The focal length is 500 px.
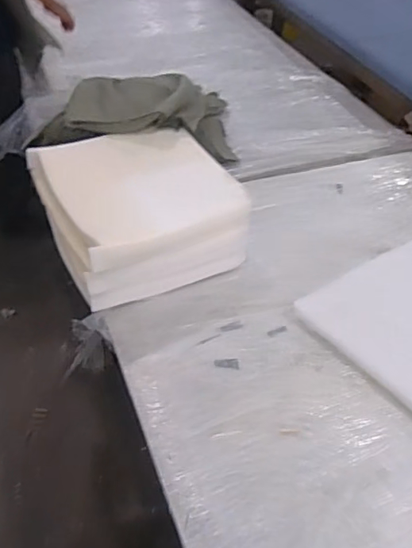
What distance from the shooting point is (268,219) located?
55.65 inches

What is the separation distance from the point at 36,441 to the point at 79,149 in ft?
3.017

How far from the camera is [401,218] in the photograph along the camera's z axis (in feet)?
4.585

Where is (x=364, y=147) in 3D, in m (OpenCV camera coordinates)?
(0.532, -0.412, 1.724)

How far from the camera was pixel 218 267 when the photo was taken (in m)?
1.213

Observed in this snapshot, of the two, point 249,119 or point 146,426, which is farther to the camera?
point 249,119

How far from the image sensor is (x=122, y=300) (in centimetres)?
114.1

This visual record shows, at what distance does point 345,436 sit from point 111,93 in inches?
42.24

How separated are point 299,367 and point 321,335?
4.37 inches

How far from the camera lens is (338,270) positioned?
123.7 centimetres

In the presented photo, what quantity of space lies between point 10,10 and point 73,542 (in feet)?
5.729

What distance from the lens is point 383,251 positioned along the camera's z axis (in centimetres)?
126.7

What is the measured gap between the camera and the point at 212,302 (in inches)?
46.57

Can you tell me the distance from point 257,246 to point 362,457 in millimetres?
624

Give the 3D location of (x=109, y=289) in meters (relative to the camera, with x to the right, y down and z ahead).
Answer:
(-0.210, 0.040, 1.098)

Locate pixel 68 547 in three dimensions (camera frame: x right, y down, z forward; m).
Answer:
(-0.389, 0.774, 1.322)

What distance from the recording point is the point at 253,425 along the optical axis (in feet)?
3.052

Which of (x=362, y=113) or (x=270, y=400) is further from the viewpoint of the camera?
(x=362, y=113)

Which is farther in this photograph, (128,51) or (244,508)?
(128,51)

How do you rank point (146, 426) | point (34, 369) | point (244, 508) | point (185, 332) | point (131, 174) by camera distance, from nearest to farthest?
point (244, 508) < point (146, 426) < point (185, 332) < point (131, 174) < point (34, 369)

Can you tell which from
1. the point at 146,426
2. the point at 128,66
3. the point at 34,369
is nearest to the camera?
the point at 146,426

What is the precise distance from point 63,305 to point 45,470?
0.683 m

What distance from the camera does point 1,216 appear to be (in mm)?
2137
